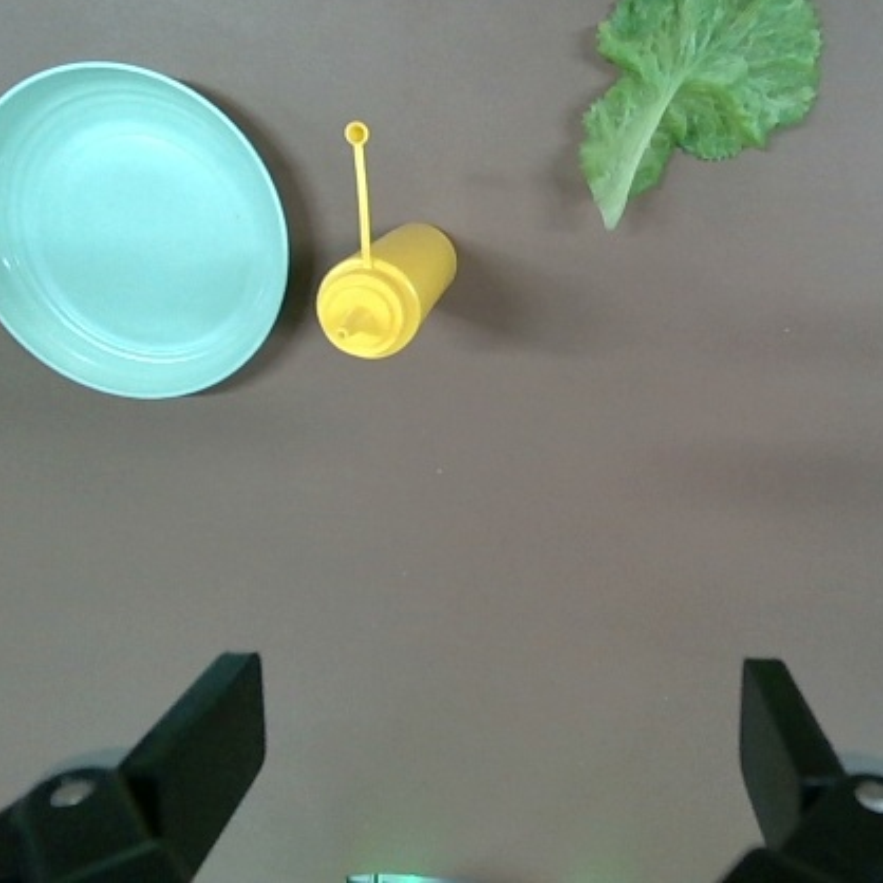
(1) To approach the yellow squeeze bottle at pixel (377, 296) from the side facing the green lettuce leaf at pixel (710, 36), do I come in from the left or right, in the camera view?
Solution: Right.
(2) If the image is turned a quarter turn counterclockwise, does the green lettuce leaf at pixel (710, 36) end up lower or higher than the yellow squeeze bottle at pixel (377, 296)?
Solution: Higher.
